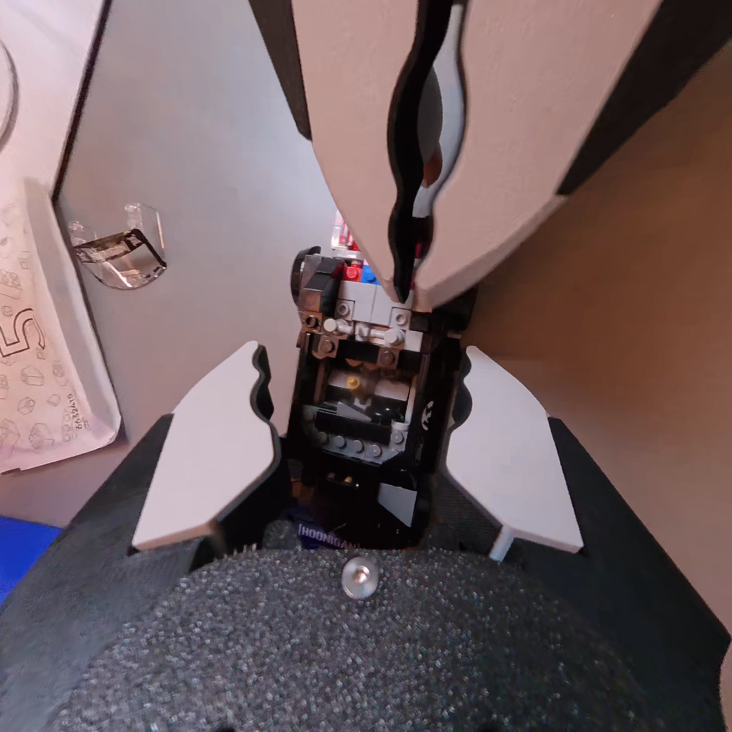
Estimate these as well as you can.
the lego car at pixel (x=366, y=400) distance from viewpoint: 13.3 cm
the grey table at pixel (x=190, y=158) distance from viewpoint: 17.2 cm
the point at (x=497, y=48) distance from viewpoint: 5.2 cm
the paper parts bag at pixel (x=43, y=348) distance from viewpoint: 19.6 cm
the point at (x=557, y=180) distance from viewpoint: 6.2 cm
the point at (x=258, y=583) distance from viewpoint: 4.8 cm
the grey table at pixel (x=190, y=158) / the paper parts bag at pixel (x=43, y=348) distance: 15.2 cm
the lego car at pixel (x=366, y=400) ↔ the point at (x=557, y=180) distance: 9.7 cm
